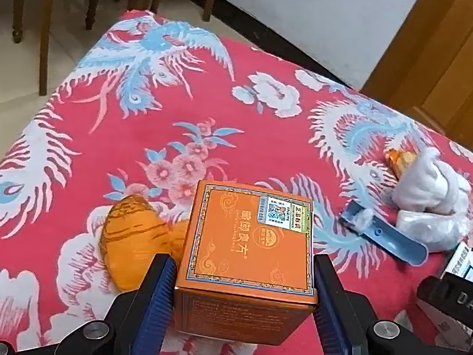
the orange box at pixel <245, 276> est. width - 0.041 m
the orange box at pixel <245, 276> z distance from camera - 0.104 m
